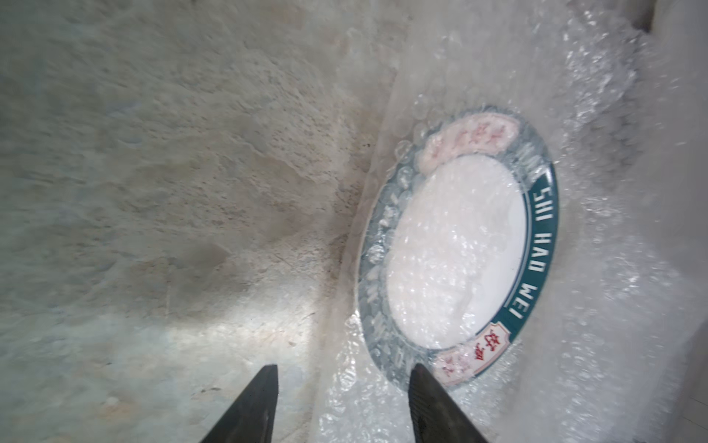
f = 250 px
how far left-right is the bubble wrap at (566,43) relative to the hand
a: left by 0.15 m
b: right by 0.15 m
b
If we only count the gripper's forward direction, how far is the bubble wrap at (566,43) from the fingertips?
a: 0.14 m
b: 0.08 m
a
Need the vertical delta between the gripper's pointing axis and the bubble wrap at (566,43) in tool coordinates.
a: down by 0.12 m
b: up by 0.12 m
b
